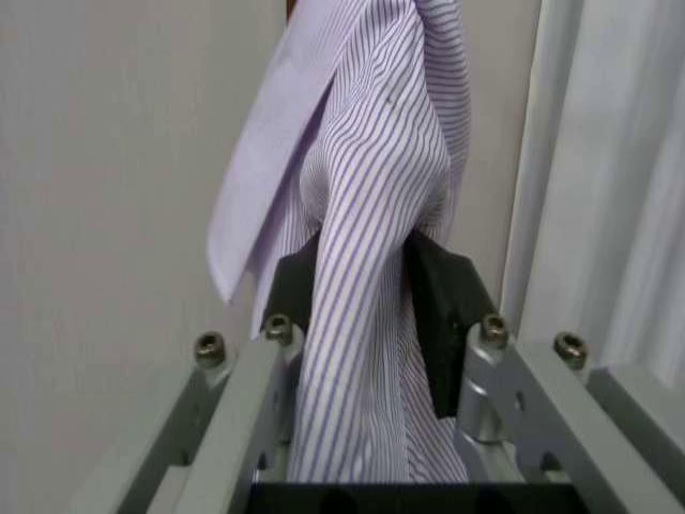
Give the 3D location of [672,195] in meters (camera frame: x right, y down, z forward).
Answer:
(0.361, -0.051, 0.371)

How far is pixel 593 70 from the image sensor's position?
1.361 feet

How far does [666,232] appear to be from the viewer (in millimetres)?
379

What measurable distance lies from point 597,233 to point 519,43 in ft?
0.71

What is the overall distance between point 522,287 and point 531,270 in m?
0.03

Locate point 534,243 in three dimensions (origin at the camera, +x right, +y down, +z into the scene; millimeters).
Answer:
(290, -17, 513)

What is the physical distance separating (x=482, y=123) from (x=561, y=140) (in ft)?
0.33

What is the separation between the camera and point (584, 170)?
1.435 ft

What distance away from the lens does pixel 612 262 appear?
1.398 feet

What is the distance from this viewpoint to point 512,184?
1.738ft

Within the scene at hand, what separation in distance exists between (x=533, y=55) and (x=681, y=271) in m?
0.27

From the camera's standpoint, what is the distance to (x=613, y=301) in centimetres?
43.1

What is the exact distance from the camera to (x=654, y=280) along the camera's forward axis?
393 millimetres

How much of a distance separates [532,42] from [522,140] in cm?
10.0

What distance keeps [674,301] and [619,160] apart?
0.436 feet

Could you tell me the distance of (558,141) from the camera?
458 millimetres

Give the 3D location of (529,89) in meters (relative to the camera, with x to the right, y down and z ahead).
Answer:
(0.273, -0.182, 0.494)

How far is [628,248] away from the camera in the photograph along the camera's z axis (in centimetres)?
41.1
